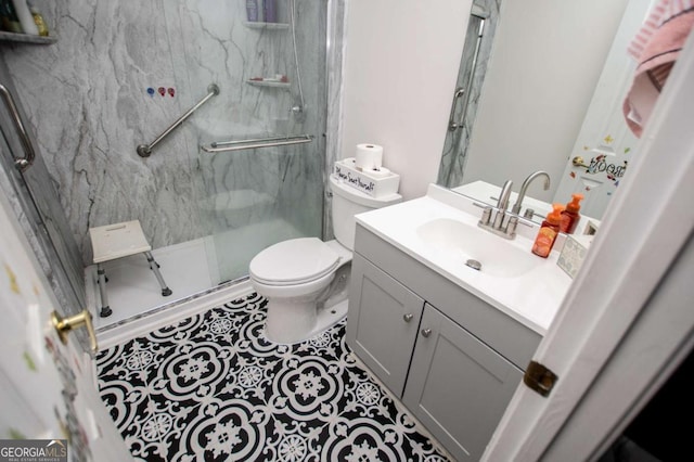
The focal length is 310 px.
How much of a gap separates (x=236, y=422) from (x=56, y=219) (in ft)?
4.78

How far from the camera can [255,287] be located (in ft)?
4.94

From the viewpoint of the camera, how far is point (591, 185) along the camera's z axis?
1.07 m

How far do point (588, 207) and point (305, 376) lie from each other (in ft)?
4.55

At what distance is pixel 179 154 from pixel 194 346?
4.39 ft

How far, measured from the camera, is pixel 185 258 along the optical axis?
89.4 inches

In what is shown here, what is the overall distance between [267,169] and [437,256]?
4.38ft

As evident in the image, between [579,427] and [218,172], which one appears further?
[218,172]

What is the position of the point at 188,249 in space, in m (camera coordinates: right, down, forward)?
(-1.22, 0.15, 2.37)

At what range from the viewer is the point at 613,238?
1.19 feet

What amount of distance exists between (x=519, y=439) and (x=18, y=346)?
2.37ft

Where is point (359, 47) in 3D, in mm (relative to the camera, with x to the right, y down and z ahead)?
(69, -1018, 1703)

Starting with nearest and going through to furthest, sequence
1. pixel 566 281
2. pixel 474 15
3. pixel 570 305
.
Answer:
pixel 570 305
pixel 566 281
pixel 474 15

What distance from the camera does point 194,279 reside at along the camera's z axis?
2.05 meters

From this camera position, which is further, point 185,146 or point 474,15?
point 185,146

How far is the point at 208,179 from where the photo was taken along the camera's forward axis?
1.78 meters

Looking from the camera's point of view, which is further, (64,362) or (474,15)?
(474,15)

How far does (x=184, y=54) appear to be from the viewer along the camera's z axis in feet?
5.51

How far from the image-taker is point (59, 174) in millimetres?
1854

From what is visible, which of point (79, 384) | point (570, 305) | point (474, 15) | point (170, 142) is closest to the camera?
point (570, 305)

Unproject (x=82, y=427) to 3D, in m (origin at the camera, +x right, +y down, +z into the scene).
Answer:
(-0.41, 0.31, 0.48)

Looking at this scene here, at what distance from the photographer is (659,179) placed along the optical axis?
32 cm

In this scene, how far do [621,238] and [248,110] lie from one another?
1866 millimetres
